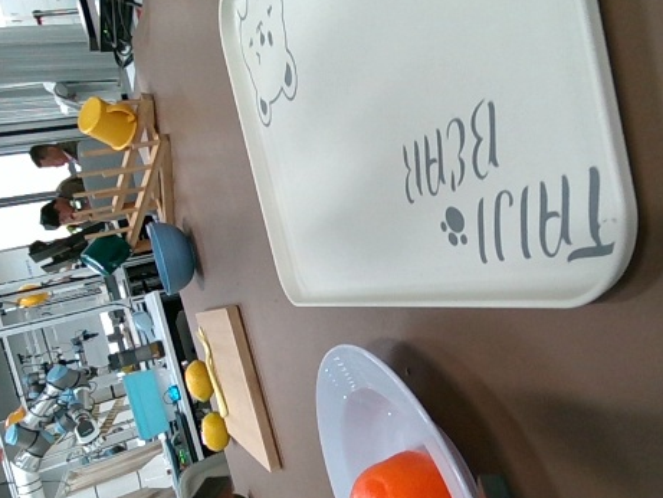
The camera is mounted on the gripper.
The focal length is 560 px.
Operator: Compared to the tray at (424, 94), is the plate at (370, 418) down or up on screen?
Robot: down
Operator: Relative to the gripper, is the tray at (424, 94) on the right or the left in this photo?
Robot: right
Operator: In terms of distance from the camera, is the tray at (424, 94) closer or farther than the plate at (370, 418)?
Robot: closer
